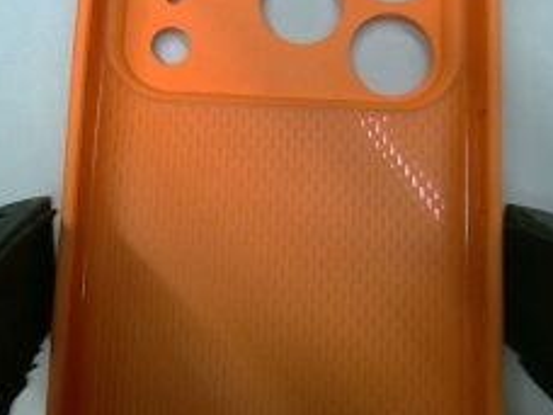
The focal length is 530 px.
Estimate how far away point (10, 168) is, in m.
0.104
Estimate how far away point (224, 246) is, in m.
0.087
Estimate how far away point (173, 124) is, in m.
0.091
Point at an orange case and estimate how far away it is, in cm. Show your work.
Position in the image: (275, 319)
Endpoints: (66, 185), (498, 185)
Span in the image = 498 - 66 = 432 px
True span ≈ 6.8 cm
Depth = focal length × true span / span in the image = 530 × 6.8 / 432 = 8.3 cm
